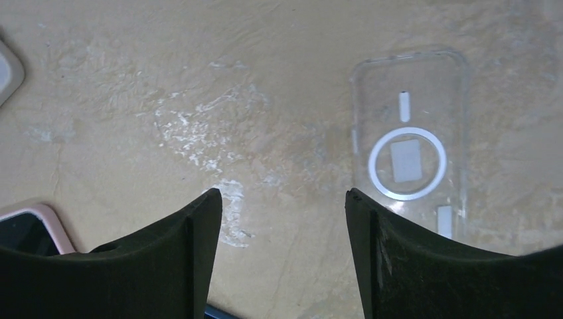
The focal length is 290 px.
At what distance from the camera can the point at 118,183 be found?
0.770ft

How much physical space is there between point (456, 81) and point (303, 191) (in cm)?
13.2

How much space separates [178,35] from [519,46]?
229 mm

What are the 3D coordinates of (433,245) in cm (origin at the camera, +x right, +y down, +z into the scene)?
(3.9, 2.2, 7.6)

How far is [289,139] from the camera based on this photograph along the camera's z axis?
214 millimetres

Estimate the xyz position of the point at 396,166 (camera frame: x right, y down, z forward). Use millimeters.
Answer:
(80, 2, 212)

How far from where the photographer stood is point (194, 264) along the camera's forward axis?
0.338 feet

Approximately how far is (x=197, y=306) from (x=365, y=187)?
0.149 meters

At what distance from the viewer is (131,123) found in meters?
0.221

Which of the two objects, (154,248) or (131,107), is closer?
(154,248)

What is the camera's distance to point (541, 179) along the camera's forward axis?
20.6cm

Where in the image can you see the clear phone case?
(407,142)

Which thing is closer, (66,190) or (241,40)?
(241,40)

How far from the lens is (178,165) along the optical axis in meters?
0.226

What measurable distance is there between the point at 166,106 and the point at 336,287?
0.654 feet

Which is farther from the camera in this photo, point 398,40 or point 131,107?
point 131,107

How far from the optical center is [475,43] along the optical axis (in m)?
0.188

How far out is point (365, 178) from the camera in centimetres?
21.6
